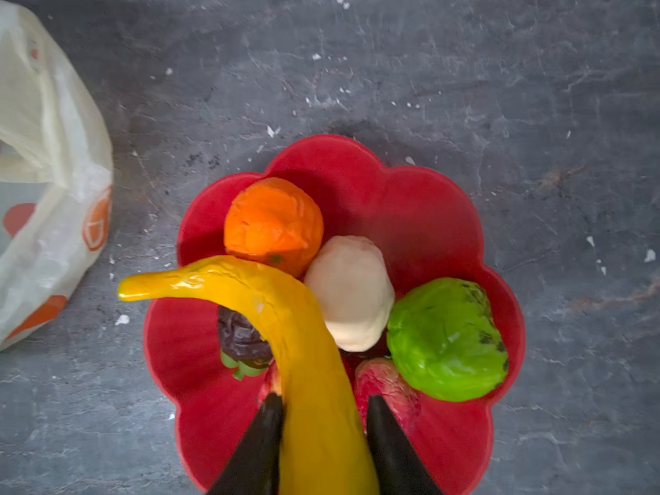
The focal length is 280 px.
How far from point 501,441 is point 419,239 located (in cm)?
17.1

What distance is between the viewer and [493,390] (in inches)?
6.64

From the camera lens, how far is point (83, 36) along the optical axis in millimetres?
265

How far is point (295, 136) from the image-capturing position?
251 millimetres

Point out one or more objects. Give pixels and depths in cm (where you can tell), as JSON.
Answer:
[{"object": "banana", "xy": [273, 308]}, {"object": "red plate", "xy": [439, 192], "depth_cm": 19.6}]

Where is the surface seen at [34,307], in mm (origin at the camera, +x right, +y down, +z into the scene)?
(-201, 38, 185)

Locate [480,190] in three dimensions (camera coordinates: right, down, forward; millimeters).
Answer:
(130, -46, 242)

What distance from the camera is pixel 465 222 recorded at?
0.636 ft

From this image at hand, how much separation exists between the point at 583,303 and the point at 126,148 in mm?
423

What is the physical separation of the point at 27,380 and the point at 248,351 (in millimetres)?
235

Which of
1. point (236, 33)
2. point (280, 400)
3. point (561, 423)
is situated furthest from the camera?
point (236, 33)

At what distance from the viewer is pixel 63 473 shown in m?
0.243

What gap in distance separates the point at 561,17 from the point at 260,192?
302 millimetres

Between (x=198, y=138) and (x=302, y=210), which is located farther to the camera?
(x=198, y=138)

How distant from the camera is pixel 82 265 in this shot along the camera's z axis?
0.673ft

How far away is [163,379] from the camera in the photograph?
19.3 cm

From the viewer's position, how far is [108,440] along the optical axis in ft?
0.796

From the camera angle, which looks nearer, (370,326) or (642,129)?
(370,326)
